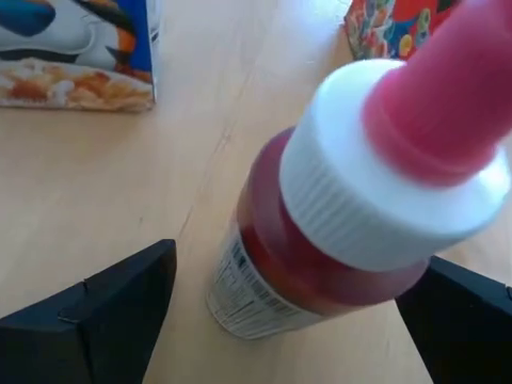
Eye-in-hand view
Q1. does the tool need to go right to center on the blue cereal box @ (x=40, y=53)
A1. no

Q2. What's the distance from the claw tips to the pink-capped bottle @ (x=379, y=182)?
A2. 7.4 centimeters

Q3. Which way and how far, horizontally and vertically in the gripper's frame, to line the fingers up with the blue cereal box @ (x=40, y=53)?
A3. 8.1 centimeters to the left, 6.1 centimeters up

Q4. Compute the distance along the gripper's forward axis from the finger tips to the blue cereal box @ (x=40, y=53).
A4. 2.9 centimeters

